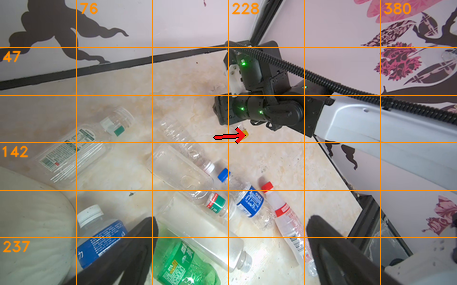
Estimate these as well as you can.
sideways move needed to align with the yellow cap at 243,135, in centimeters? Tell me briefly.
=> 4.1 centimetres to the right or so.
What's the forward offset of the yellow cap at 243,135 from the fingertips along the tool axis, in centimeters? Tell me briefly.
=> About 34.0 centimetres along the axis.
